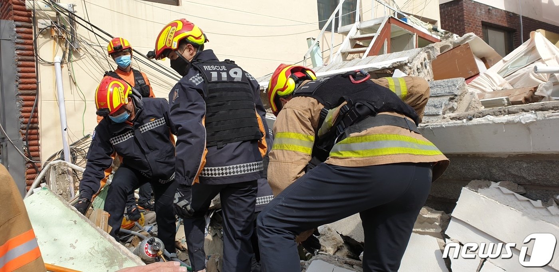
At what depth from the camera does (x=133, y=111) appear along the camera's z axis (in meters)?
3.96

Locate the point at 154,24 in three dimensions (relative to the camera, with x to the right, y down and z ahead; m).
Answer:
(-2.13, -1.91, 7.05)

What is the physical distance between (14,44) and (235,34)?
11.8 ft

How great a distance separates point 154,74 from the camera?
23.2ft

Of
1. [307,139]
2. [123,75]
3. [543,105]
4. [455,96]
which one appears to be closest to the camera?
[307,139]

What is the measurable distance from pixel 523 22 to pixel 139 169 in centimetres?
1494

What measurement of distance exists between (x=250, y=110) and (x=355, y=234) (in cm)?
132

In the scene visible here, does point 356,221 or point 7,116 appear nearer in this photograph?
point 356,221

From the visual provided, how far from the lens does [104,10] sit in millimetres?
6562

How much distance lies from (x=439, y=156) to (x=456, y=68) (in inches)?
162

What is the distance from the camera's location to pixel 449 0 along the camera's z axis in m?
12.7

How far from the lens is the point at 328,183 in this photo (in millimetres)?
1956

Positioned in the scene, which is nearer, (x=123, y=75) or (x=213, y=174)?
(x=213, y=174)

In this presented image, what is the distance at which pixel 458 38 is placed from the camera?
7930 mm

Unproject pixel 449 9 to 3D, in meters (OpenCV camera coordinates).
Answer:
(5.28, -3.92, 12.80)

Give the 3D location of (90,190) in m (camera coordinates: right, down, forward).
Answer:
(-1.74, 0.50, 3.81)

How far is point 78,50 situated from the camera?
632cm

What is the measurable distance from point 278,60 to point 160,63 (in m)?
2.45

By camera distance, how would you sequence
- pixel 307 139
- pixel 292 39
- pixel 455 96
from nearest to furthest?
pixel 307 139, pixel 455 96, pixel 292 39

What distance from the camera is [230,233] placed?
119 inches

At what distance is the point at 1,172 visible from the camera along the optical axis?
1.09m

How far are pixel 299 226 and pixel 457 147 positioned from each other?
1.54m
